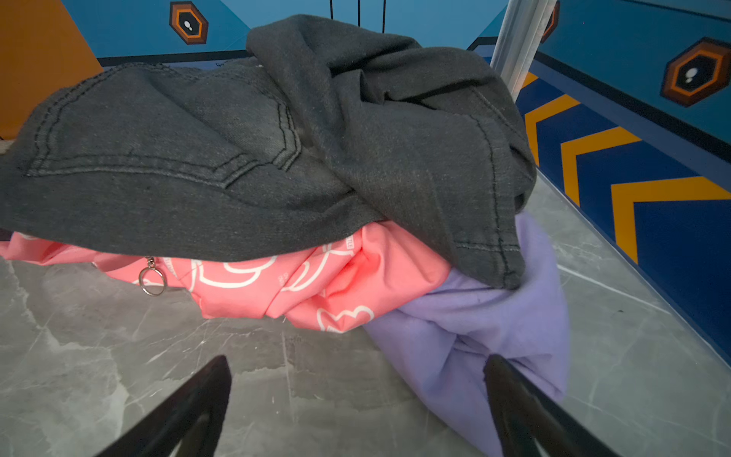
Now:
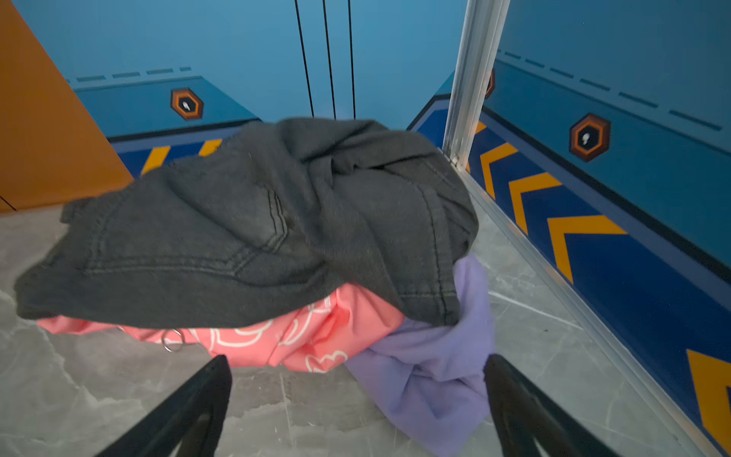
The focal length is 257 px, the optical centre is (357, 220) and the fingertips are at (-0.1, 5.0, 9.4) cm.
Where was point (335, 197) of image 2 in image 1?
[366, 110]
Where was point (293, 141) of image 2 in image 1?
[314, 41]
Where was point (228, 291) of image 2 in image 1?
[215, 209]
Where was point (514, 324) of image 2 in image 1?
[578, 300]
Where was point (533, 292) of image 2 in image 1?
[601, 265]
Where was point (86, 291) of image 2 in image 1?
[26, 197]
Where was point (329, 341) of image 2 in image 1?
[350, 294]
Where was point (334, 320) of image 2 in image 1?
[356, 268]
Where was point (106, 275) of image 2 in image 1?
[54, 177]
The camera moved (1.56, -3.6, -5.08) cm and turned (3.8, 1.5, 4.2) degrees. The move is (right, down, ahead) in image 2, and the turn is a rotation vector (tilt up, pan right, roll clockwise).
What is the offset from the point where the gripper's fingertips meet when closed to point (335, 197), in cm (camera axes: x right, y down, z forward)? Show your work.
Same point in image 1: (366, 110)
Lens distortion: small
With the camera's turn undone = (366, 110) rotated by (-3.8, -1.5, -4.2) degrees = (352, 130)
Shift in y = 130 - 197 = -67 px
Pixels from centre = 130 - 220 = -90 px
Depth = (focal length × move down - pixels from centre × move ahead) / shift = (257 × (-3.6) - (-90) × (-5.08)) / (-67) = (-925.2 - 457.2) / (-67) = -1382.4 / (-67) = 20.6 cm
Right of the camera = (x - centre x) × depth / focal length = (335 - 357) × 20.6 / 257 = -1.8 cm
Down from the camera = (y - centre y) × depth / focal length = (197 - 220) × 20.6 / 257 = -1.8 cm
From the fingertips = (right, down, depth) - fingertips = (-1.8, -1.8, 20.6) - (-0.1, 5.0, 9.4) = (-1.7, -6.8, 11.2) cm
Is that point where the fingertips would close? no
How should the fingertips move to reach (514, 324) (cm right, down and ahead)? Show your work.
Same point in image 1: (578, 300)
Lens distortion: small
With the camera's turn undone = (578, 300) rotated by (-3.8, -1.5, -4.2) degrees = (577, 301)
Shift in x = 577 - 514 = 63 px
Pixels from centre = 577 - 357 = 220 px
Depth = (focal length × move right - pixels from centre × move ahead) / shift = (257 × 1.56 - 220 × (-5.08)) / 63 = (400.92 - (-1117.6)) / 63 = 1518.52 / 63 = 24.1 cm
Right of the camera ≈ 14.8 cm
Down from the camera ≈ 9.1 cm
From the fingertips = (right, down, depth) - fingertips = (14.8, 9.1, 24.1) - (-0.1, 5.0, 9.4) = (14.9, 4.1, 14.7) cm
Is that point where the fingertips would close? no
